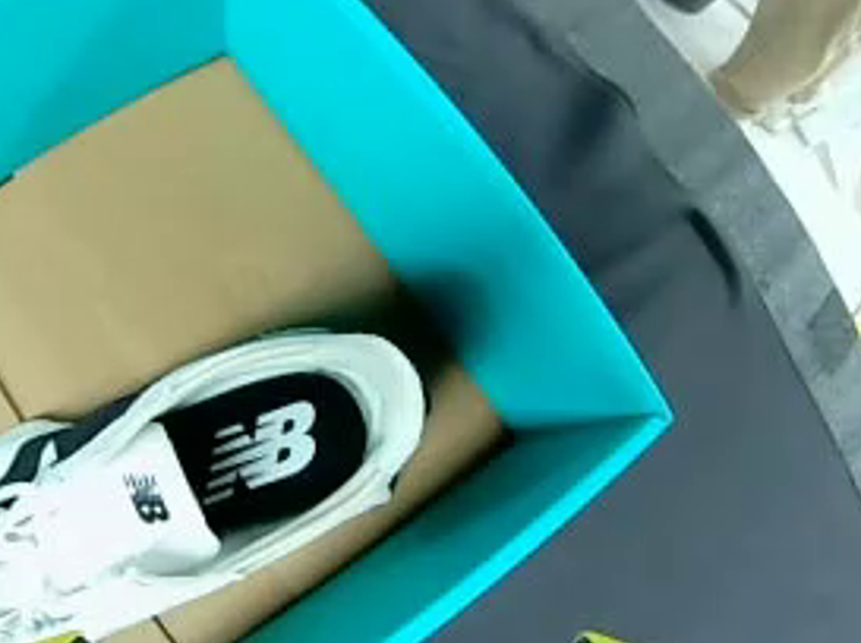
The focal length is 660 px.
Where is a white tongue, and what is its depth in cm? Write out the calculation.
Pixel: (130, 509)
Edges: (91, 464), (141, 569)
Size in pixels = √((141 − 91)² + (569 − 464)²) = 116 px
True size ≈ 4.3 cm
Depth = focal length × true size ÷ size in pixels = 660 × 4.3 ÷ 116 = 24.5 cm
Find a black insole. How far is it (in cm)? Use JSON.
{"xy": [269, 446], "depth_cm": 29.1}
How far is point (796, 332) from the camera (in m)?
0.406
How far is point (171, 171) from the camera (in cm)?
34.3
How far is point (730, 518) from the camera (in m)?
0.379
